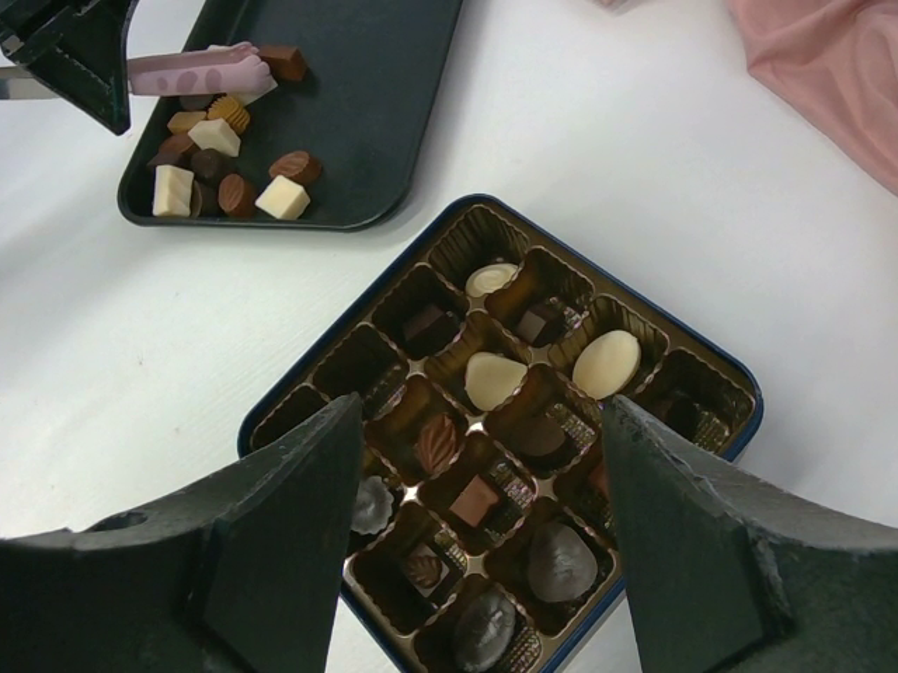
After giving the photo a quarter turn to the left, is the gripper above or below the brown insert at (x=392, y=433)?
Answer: Above
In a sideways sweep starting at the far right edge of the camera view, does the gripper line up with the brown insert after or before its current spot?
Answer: After
